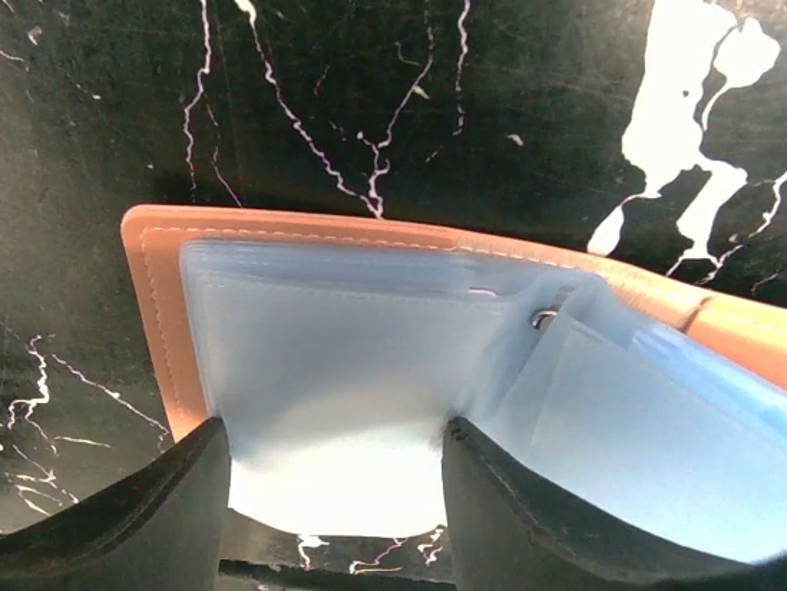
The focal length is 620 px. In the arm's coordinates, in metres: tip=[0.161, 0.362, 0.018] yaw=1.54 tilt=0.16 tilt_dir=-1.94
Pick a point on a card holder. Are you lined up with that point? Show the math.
Card holder: at (363, 343)
Spot straight below the gripper: (337, 430)
Gap right in the image ≈ 0.006 m
Gap up in the image ≈ 0.034 m
Image right, in the arm's axes = (cos(yaw), sin(yaw)) = (cos(1.54), sin(1.54)) = (0.031, 1.000)
Image up, in the arm's axes = (-sin(yaw), cos(yaw)) = (-1.000, 0.031)
Move = gap right × image right + gap up × image up = 0.006 × (0.031, 1.000) + 0.034 × (-1.000, 0.031) = (-0.034, 0.007) m
New position = tip + move = (0.161, 0.362) + (-0.034, 0.007) = (0.127, 0.369) m
Length of the move = √((-0.034)² + 0.007²) = 0.035 m
Lined up (within 0.02 m)? 0.035 ≥ 0.02, so no
